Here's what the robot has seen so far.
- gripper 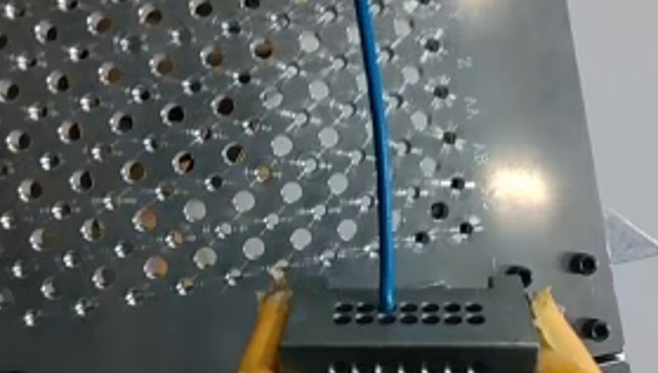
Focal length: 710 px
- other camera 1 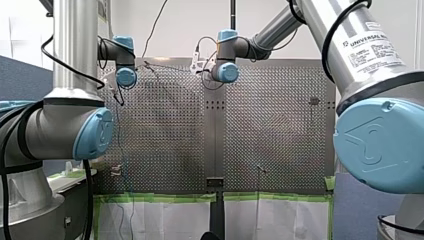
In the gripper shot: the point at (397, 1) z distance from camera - 30cm
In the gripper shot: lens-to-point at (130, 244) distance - 30cm
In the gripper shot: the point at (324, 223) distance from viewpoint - 30cm
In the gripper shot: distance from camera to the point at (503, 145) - 30cm
